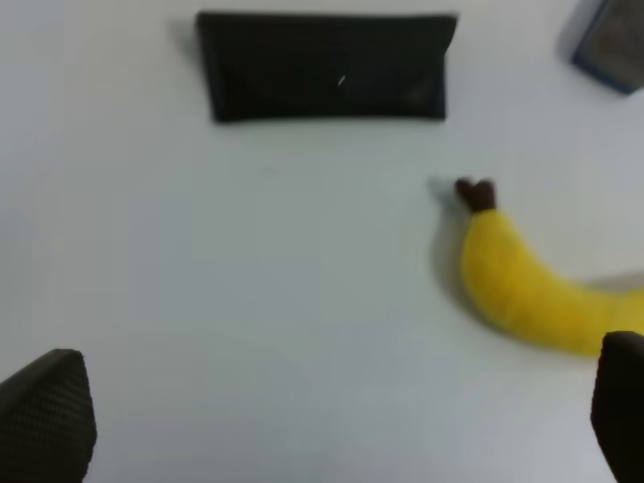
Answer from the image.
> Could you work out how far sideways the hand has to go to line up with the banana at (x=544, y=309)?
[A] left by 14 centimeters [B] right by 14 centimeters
[B] right by 14 centimeters
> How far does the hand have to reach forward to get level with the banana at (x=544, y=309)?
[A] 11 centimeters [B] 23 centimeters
[B] 23 centimeters
